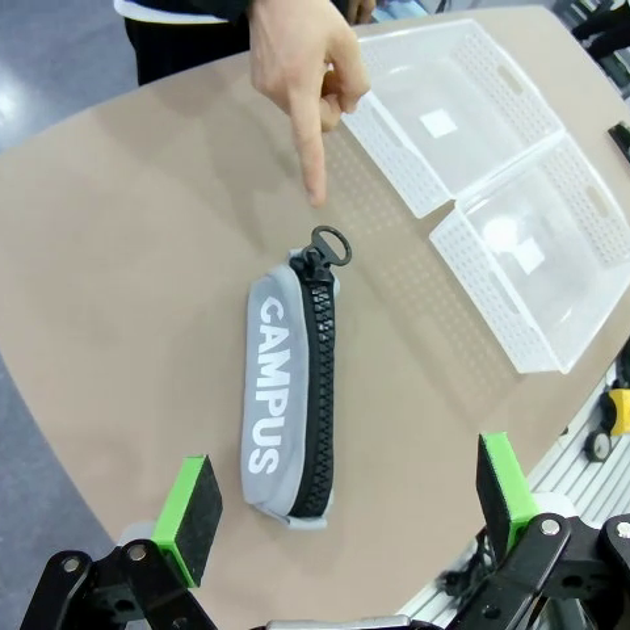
**Question:** The grey pouch located at (x=292, y=381): how long, in inches? Format: JSON
**Answer:** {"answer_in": 8.4}

**Question:** What's the camera's distance to the grey pouch located at (x=292, y=381), in inches? Format: JSON
**Answer:** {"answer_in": 14.6}

